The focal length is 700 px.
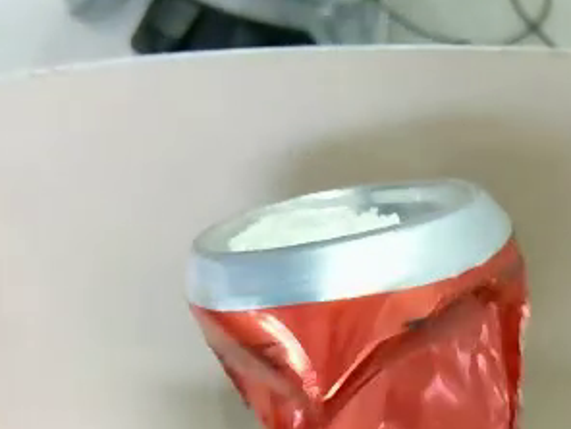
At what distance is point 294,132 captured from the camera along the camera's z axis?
14.7 cm

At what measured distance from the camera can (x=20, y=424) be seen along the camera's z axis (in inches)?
6.86

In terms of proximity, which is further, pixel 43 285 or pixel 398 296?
pixel 43 285

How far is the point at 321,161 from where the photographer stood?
0.483ft

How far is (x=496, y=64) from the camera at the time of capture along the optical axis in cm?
13.9

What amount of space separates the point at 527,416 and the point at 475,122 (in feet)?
0.226

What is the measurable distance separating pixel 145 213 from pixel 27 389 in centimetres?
5.9

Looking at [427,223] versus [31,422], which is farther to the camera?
[31,422]

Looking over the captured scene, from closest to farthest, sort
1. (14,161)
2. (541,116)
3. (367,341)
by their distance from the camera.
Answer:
(367,341)
(541,116)
(14,161)

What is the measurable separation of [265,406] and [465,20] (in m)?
0.840

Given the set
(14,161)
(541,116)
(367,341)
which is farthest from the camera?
(14,161)

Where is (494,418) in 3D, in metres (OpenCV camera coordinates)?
(0.031, 0.030, 0.100)

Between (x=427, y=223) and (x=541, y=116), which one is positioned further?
(x=541, y=116)

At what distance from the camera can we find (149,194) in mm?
155

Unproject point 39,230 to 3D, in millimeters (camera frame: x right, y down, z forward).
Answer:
(-58, 3, 161)

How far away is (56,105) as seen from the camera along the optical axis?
6.08 inches

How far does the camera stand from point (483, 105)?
14.0cm

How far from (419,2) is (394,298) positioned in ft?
2.735

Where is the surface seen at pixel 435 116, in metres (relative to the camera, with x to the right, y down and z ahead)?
(0.030, -0.020, 0.142)

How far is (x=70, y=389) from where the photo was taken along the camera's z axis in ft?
0.555

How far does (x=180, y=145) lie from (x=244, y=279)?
2.27 inches

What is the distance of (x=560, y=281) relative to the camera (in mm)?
144
